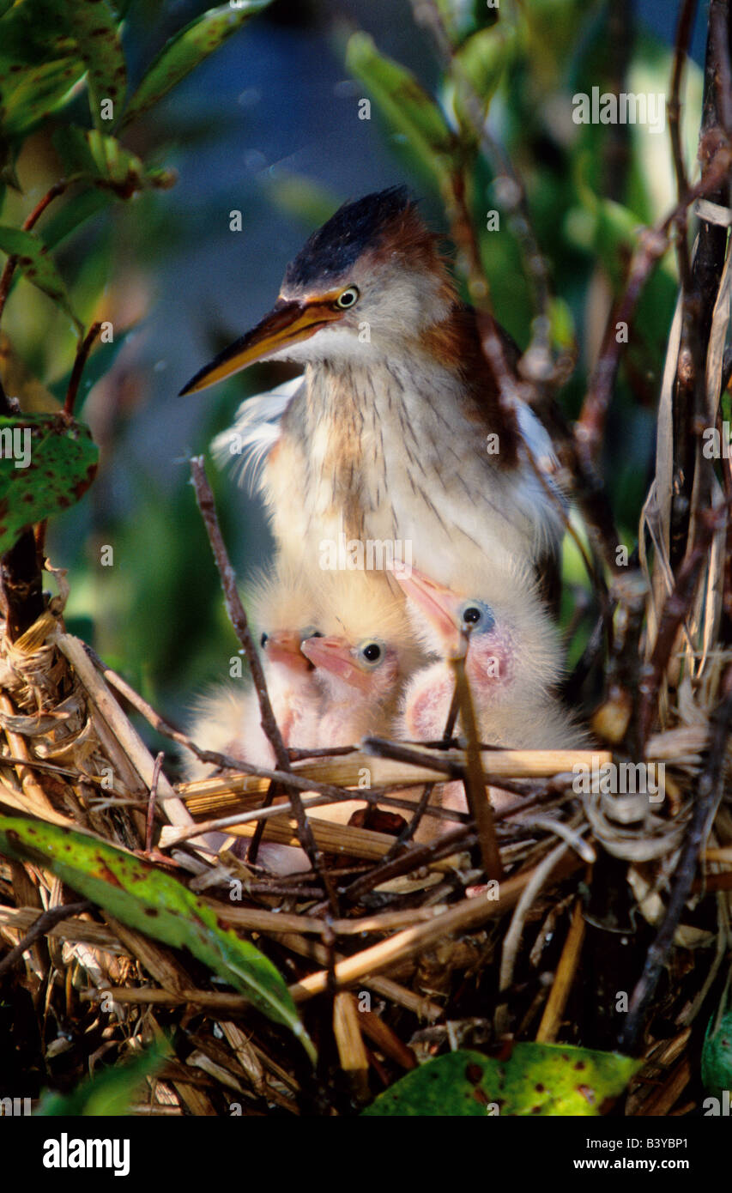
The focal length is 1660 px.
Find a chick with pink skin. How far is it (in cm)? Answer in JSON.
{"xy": [490, 669], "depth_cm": 43.6}
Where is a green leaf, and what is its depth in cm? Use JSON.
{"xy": [511, 1083], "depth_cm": 34.0}
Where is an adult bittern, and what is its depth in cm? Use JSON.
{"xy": [390, 409], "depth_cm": 47.8}
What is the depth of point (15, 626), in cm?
37.2
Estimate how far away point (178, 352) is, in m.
0.558
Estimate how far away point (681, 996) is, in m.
0.364
